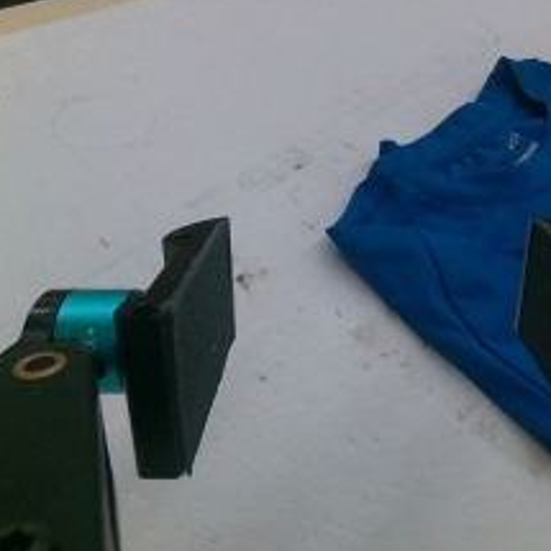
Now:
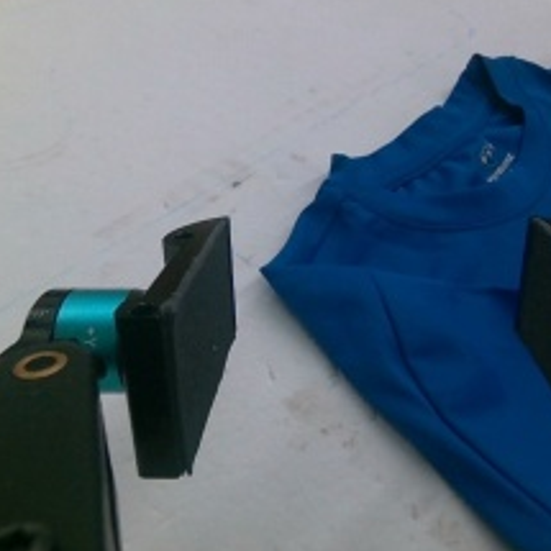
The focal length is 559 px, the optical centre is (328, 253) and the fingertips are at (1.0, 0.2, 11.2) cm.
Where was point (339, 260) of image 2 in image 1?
[392, 223]
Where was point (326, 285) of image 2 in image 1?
[382, 241]
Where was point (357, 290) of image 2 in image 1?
[408, 245]
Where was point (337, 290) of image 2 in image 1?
[391, 244]
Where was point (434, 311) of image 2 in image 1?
[472, 263]
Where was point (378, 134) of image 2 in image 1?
[418, 126]
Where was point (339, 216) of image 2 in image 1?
[389, 190]
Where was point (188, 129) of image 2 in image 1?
[254, 123]
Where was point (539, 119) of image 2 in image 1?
out of view
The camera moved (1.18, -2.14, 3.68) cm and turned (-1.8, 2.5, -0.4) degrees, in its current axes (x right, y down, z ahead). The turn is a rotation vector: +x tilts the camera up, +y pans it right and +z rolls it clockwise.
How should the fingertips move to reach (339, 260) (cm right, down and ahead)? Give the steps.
In image 1: (392, 223)
Lens distortion: small
With the camera's turn undone = (392, 223) rotated by (1.8, -2.5, 0.4) degrees = (368, 206)
Shift in y = 206 - 260 = -54 px
Pixels from centre = 206 - 253 = -47 px
Depth = (focal length × move down - pixels from centre × move ahead) / shift = (559 × (-2.14) - (-47) × 3.68) / (-54) = (-1196.26 - (-172.96)) / (-54) = -1023.3 / (-54) = 18.9 cm
Right of the camera = (x - centre x) × depth / focal length = (339 - 328) × 18.9 / 559 = 0.4 cm
Down from the camera = (y - centre y) × depth / focal length = (260 - 253) × 18.9 / 559 = 0.2 cm
From the fingertips = (right, down, depth) - fingertips = (0.4, 0.2, 18.9) - (1.0, 0.2, 11.2) = (-0.6, 0.0, 7.7) cm
Between the fingers? no
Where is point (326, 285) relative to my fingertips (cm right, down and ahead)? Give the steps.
In image 1: (382, 241)
Lens distortion: small
With the camera's turn undone = (382, 241) rotated by (1.8, -2.5, 0.4) degrees = (358, 224)
Shift in y = 224 - 285 = -61 px
Pixels from centre = 224 - 253 = -29 px
Depth = (focal length × move down - pixels from centre × move ahead) / shift = (559 × (-2.14) - (-29) × 3.68) / (-61) = (-1196.26 - (-106.72)) / (-61) = -1089.54 / (-61) = 17.9 cm
Right of the camera = (x - centre x) × depth / focal length = (326 - 328) × 17.9 / 559 = -0.1 cm
Down from the camera = (y - centre y) × depth / focal length = (285 - 253) × 17.9 / 559 = 1.0 cm
From the fingertips = (right, down, depth) - fingertips = (-0.1, 1.0, 17.9) - (1.0, 0.2, 11.2) = (-1.1, 0.8, 6.7) cm
Between the fingers? no
